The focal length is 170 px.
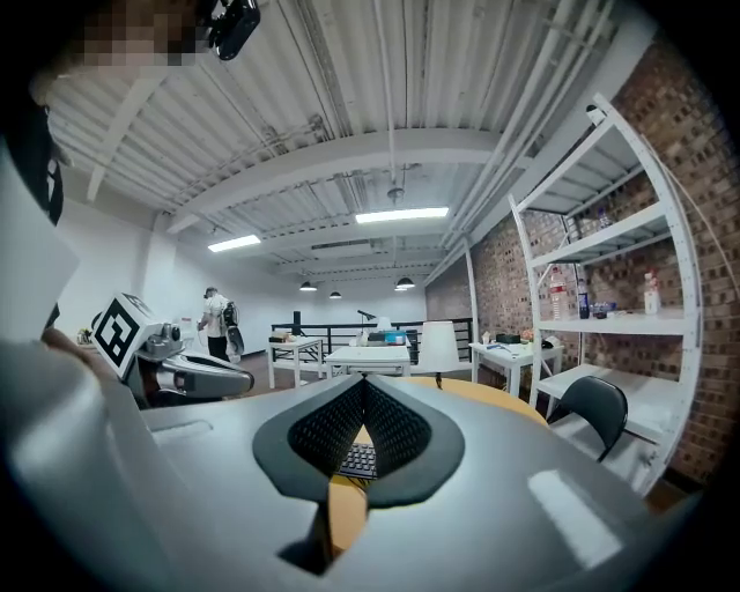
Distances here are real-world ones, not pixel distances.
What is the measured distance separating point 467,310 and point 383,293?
2.490m

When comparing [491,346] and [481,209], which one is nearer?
[491,346]

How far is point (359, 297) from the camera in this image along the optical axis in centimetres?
527.1

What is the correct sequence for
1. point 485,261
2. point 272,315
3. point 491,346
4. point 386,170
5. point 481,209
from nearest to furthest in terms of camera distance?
1. point 491,346
2. point 386,170
3. point 481,209
4. point 485,261
5. point 272,315

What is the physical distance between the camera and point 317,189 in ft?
7.494

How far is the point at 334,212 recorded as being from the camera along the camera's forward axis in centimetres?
293.2

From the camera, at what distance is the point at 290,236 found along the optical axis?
349.4cm

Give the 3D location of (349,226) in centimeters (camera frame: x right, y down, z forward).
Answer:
(-35.5, -120.6, 331.7)

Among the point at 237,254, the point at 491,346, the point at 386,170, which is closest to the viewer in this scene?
the point at 491,346

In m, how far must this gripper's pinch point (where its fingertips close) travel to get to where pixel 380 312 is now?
5.102

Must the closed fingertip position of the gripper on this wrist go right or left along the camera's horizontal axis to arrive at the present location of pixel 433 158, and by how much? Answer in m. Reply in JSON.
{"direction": "right", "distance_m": 0.647}

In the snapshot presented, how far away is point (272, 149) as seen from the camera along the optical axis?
1495 millimetres

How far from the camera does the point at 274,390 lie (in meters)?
2.214

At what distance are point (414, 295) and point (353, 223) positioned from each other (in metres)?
2.894

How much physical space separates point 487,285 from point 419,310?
260.1cm

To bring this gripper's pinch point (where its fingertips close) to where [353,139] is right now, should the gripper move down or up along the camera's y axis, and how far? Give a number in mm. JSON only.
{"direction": "up", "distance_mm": 1558}

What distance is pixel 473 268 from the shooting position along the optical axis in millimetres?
3054

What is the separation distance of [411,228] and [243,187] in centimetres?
272.2

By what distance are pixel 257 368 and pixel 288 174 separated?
3.703 metres

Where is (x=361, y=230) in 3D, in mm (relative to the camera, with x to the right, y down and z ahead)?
(-125, -1093, 3272)

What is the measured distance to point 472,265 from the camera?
3.086 m

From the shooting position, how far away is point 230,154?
138.6cm

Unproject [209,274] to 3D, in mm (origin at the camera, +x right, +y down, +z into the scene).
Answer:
(-3521, -279, 3097)

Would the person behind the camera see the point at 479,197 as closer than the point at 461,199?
Yes

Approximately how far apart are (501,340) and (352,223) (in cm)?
306.1

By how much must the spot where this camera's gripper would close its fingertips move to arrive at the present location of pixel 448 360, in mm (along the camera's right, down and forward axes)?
(293, 208, 456)

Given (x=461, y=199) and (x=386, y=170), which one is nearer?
(x=386, y=170)
